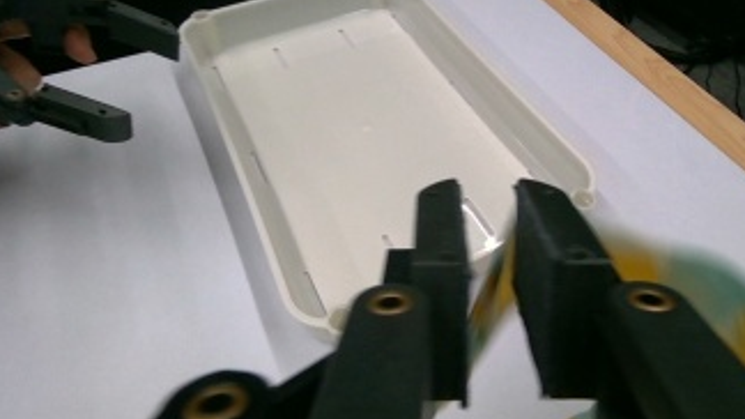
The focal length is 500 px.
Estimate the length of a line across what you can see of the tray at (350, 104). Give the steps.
Actual size ≈ 22.5 cm
Opposite edges: (222, 190), (509, 86)
Apparent size = √((509 - 222)² + (190 - 86)²) = 305 px
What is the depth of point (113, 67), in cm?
43.2
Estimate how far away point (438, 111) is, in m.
0.41
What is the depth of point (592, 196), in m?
0.31
